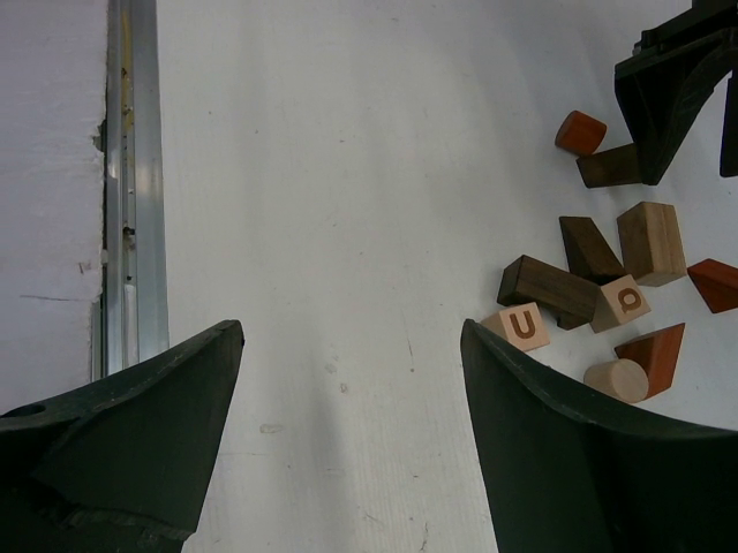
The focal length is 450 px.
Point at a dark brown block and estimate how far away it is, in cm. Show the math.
Position in the image: (532, 279)
Edges: (503, 276), (594, 311)
Span in the image = √((594 − 503)² + (311 − 276)²) = 97 px
Real span ≈ 6.5 cm
Depth = focal length × real span / span in the image = 450 × 6.5 / 97 = 30.2 cm
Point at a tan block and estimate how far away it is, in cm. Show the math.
Position in the image: (620, 302)
Edges: (604, 285), (624, 324)
Span in the image = √((624 − 604)² + (324 − 285)²) = 44 px
Real span ≈ 3.0 cm
Depth = focal length × real span / span in the image = 450 × 3.0 / 44 = 30.7 cm
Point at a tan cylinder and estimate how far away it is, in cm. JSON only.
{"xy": [620, 379], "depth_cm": 29.8}
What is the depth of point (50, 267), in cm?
28.4
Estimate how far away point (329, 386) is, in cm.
29.4
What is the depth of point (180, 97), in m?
0.345
